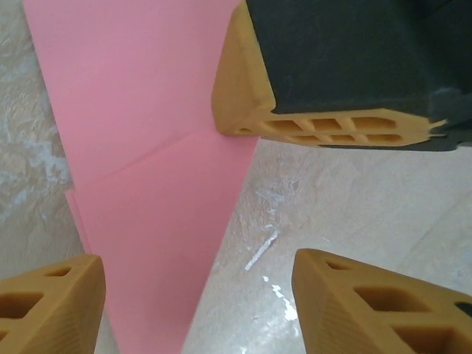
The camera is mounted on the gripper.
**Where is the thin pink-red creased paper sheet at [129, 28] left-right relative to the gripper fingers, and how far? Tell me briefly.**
Best guess: 3.6 cm left.

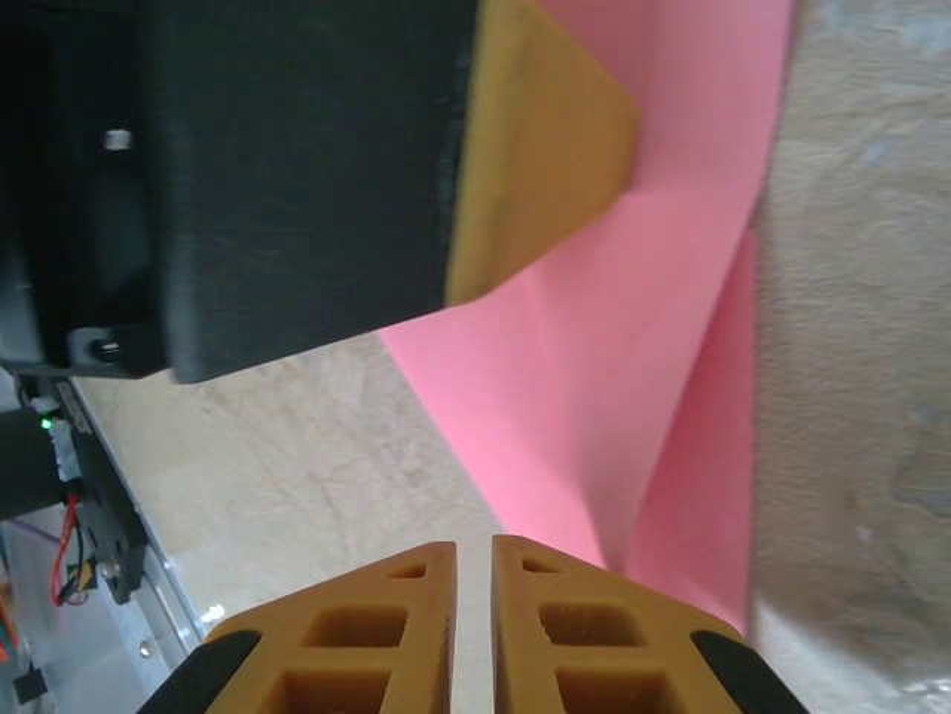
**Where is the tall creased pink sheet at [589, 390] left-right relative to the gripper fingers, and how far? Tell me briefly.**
Best guess: 2.0 cm right.

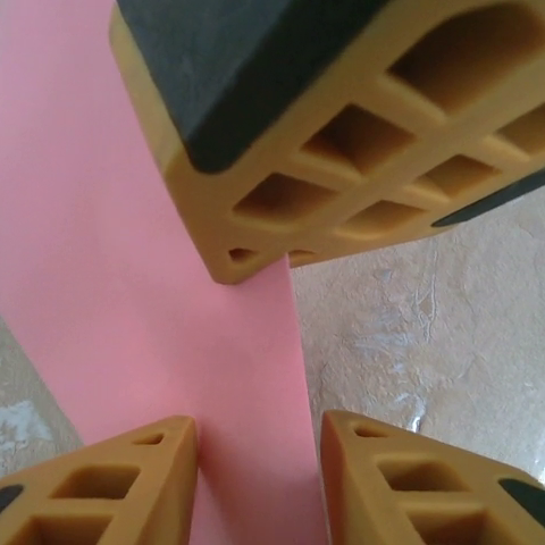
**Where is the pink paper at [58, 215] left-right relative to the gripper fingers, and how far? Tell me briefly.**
Best guess: 6.1 cm left.

